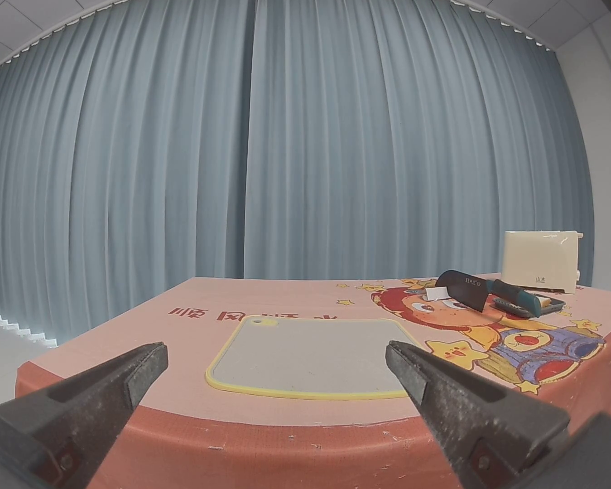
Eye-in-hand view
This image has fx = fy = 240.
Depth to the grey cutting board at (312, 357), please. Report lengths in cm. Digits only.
26.7

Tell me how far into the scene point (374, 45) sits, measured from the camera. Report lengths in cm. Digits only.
120.0

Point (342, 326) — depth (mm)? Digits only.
368

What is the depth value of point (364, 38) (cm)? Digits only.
119.3

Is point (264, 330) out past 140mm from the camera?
yep

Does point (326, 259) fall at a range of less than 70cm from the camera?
nope

